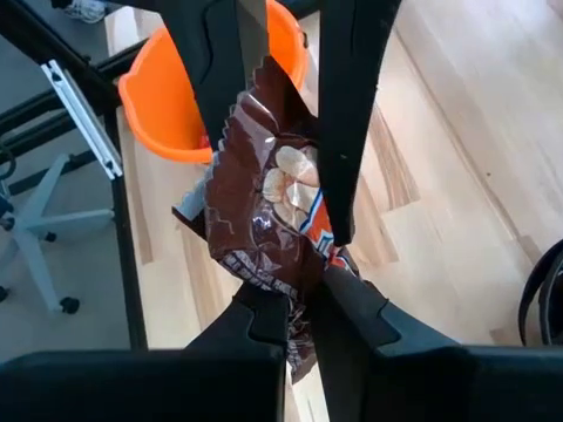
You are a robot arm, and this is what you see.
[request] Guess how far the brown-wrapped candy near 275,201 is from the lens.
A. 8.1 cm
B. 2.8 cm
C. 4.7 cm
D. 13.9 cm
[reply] A. 8.1 cm
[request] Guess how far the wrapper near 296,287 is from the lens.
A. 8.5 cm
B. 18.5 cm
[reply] A. 8.5 cm
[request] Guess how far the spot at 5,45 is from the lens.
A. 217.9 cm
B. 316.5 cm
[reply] A. 217.9 cm
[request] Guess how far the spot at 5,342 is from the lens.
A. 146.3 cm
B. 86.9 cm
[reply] A. 146.3 cm
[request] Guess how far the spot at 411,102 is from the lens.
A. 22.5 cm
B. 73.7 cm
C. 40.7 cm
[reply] C. 40.7 cm
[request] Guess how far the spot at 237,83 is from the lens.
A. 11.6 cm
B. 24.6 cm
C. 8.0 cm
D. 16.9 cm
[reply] C. 8.0 cm
